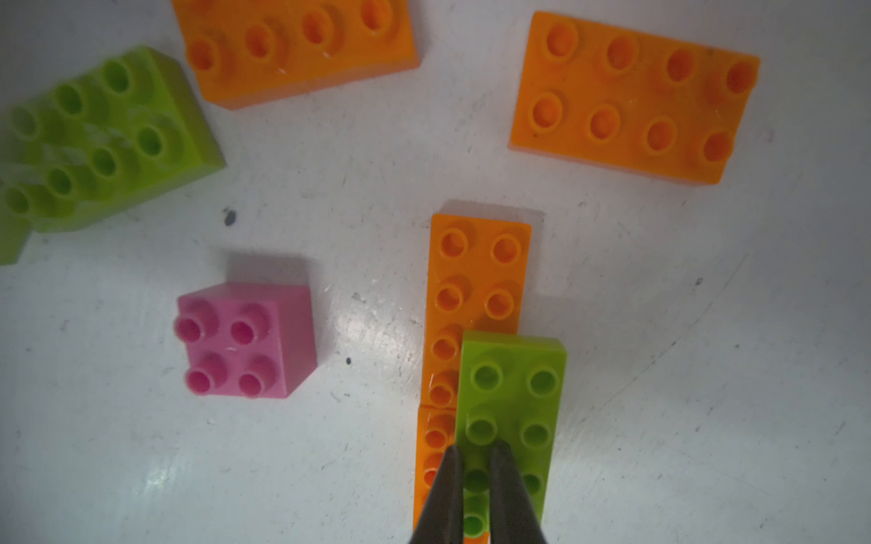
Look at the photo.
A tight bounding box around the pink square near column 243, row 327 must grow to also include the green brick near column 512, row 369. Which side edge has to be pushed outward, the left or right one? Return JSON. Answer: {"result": "right"}
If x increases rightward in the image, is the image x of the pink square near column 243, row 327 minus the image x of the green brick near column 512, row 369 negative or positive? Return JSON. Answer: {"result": "negative"}
